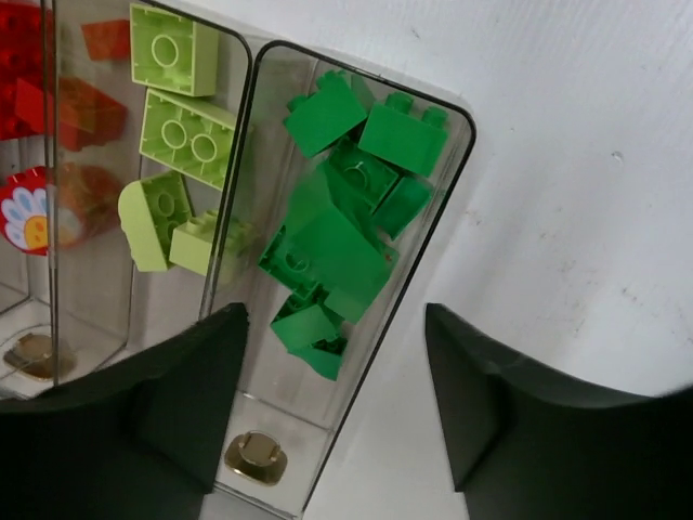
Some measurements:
How far left or right of the fingertips is the small green lego at x=407, y=141? 3 centimeters right
Is the small green lego at x=407, y=141 still farther away than 8 centimeters along the line the tool tip is pointing? no
